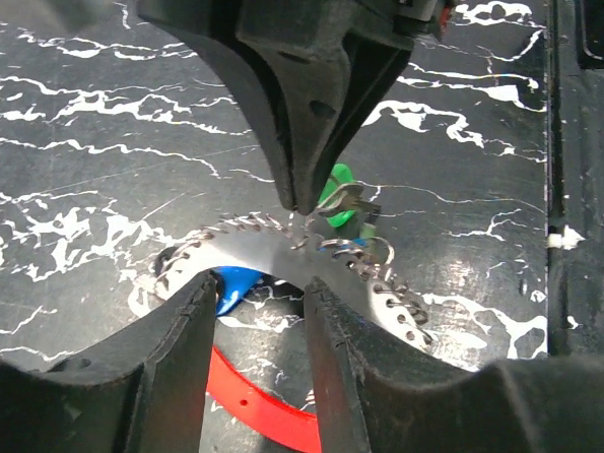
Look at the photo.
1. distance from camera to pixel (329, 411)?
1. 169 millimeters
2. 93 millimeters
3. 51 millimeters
2.
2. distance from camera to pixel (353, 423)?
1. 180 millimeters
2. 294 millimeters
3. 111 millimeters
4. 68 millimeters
4.
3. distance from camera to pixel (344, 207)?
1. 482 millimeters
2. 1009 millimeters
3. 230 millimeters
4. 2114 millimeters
3.
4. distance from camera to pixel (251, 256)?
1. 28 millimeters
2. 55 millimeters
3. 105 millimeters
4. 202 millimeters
4.
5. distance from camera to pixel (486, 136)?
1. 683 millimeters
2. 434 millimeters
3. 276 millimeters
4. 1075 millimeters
3.
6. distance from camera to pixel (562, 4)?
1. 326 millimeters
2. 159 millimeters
1.
